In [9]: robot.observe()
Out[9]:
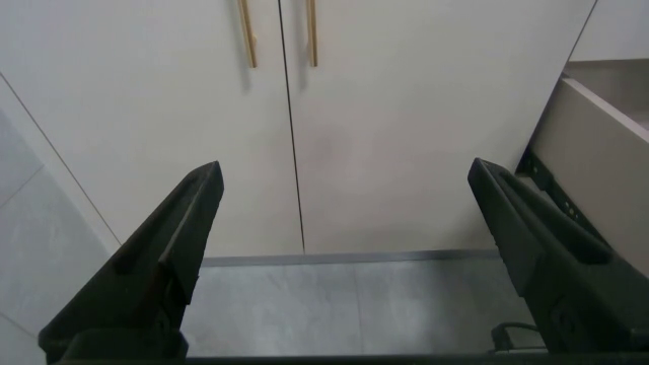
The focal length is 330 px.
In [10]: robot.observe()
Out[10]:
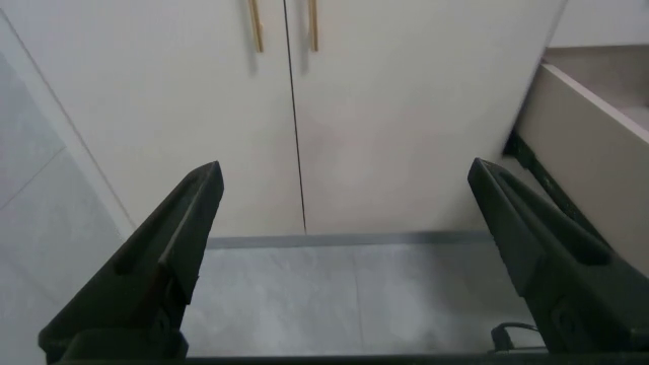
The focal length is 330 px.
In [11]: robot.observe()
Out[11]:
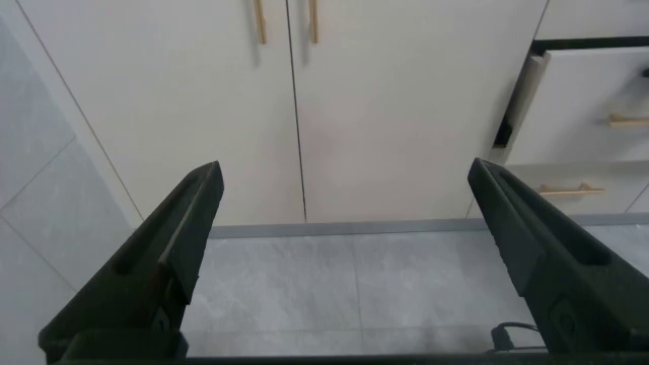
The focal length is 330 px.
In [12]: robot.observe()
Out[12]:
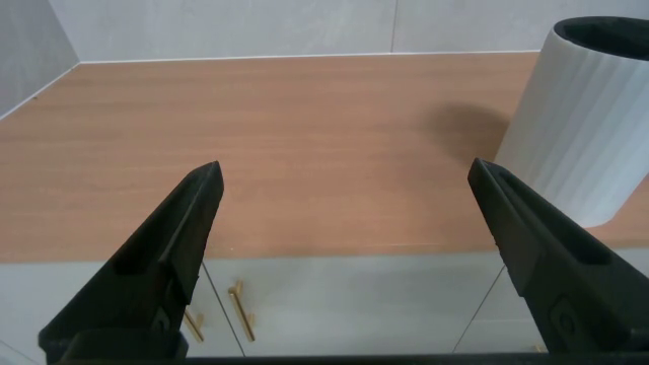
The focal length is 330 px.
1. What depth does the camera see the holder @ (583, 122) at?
roughly 322 mm
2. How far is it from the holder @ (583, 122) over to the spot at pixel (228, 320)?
roughly 521 mm
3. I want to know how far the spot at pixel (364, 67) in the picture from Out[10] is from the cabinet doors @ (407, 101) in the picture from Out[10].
roughly 103 mm
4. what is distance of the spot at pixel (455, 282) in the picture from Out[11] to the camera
roughly 843 mm
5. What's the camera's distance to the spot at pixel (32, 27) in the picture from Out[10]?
roughly 459 mm
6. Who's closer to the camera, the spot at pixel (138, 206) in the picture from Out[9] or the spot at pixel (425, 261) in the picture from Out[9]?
the spot at pixel (138, 206) in the picture from Out[9]
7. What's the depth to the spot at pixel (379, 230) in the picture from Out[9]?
roughly 722 mm
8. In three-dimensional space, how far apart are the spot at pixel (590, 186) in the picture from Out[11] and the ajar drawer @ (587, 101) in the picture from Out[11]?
roughly 297 mm
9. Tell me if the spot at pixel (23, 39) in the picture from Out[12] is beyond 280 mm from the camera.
yes
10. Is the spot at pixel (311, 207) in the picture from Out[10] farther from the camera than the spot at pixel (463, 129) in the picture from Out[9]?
yes
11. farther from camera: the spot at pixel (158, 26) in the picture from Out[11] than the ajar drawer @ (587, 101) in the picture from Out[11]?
no
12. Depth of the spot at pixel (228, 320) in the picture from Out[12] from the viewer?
roughly 505 mm
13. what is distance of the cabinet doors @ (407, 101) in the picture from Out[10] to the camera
roughly 578 mm
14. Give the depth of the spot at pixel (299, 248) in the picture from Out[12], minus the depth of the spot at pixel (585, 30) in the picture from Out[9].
-83 mm
